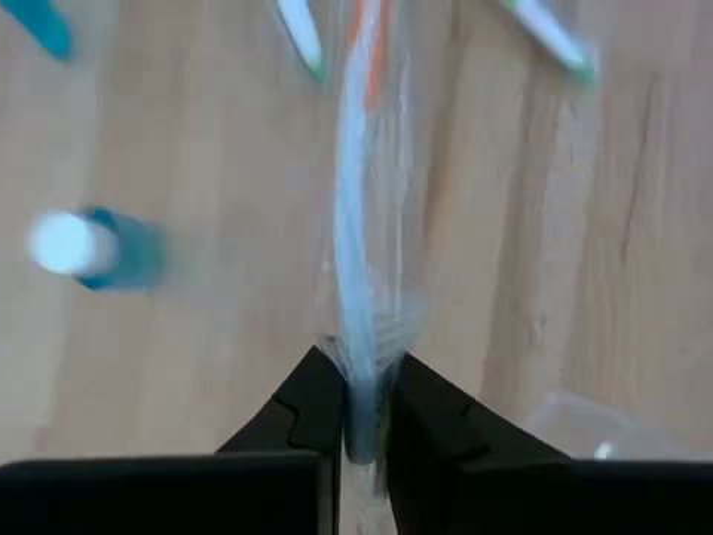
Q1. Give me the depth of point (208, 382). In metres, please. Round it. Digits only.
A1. 0.26

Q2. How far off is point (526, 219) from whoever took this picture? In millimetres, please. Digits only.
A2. 282

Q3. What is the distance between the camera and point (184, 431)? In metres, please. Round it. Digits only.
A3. 0.26

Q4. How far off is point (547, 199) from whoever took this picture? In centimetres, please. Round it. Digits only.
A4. 28

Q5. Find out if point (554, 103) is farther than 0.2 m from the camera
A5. yes

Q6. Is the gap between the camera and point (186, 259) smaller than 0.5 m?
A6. yes

